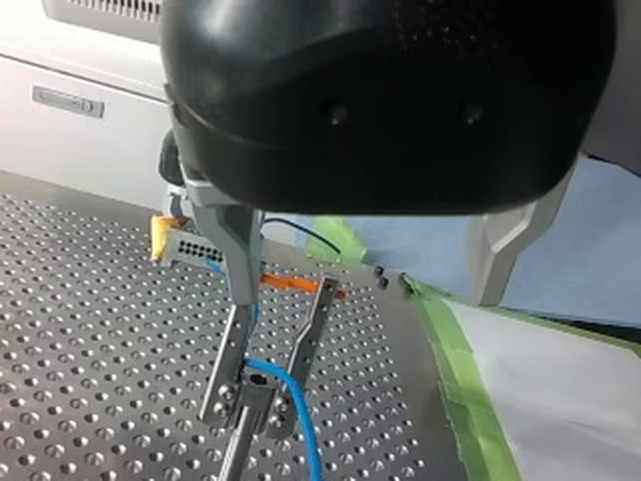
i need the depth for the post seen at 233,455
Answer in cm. The estimated depth of the post seen at 233,455 from the camera is 21 centimeters.
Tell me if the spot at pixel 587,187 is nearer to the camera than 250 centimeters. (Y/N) Y
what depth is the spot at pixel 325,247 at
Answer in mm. The camera sees the spot at pixel 325,247 at a depth of 703 millimeters.
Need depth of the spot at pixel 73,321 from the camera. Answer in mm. The distance between the lens and the spot at pixel 73,321 is 420 millimeters.
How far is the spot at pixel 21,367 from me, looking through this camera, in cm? The distance from the camera to the spot at pixel 21,367 is 36 centimeters.
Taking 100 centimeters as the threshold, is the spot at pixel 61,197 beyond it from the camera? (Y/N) N
